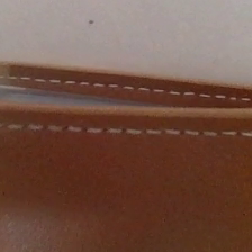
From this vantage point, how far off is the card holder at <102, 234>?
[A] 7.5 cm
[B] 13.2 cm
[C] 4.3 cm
A

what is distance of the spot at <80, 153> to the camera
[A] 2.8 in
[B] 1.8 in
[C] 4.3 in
A

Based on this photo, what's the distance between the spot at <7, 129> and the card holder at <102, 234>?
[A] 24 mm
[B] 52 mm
A

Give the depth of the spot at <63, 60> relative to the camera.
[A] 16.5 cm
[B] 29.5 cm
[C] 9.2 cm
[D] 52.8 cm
C

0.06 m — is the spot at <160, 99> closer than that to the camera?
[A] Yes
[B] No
B

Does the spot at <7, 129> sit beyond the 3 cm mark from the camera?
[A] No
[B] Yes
B

